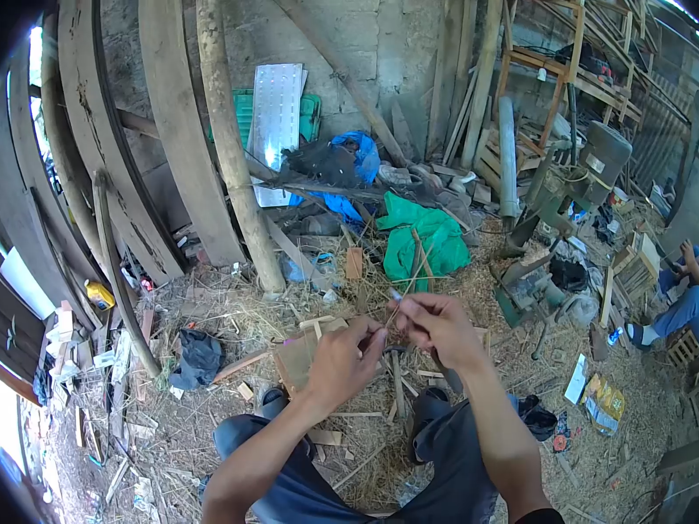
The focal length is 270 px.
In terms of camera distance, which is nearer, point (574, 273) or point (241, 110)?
point (574, 273)

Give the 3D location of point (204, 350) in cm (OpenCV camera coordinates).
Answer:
(-51.5, 30.6, 81.6)

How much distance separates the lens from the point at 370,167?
118.4 cm

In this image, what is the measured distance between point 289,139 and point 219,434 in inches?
44.00

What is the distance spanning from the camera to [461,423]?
351 mm

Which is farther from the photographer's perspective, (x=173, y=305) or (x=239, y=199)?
(x=173, y=305)

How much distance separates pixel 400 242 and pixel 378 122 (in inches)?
25.42

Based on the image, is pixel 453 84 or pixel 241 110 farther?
pixel 453 84

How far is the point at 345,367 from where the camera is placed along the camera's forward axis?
0.913 ft

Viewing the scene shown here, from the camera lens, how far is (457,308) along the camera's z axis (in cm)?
31.2

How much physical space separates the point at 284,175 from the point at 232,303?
0.493 meters

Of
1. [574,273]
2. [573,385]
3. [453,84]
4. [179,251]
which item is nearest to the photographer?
[573,385]

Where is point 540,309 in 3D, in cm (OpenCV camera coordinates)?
(62.5, 15.5, 71.6)

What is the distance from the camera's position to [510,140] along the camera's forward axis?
42.45 inches

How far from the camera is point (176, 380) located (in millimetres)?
759

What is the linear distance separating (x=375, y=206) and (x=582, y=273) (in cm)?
93.9

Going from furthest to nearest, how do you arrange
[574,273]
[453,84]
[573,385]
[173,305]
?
[453,84], [173,305], [574,273], [573,385]

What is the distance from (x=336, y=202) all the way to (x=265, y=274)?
0.397 metres

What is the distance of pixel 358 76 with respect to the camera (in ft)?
3.767

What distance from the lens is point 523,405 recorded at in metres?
0.589

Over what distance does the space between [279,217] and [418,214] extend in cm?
60.6

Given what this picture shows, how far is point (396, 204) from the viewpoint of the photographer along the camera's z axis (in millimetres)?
942

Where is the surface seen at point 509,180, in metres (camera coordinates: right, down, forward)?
(0.738, -0.389, 1.055)
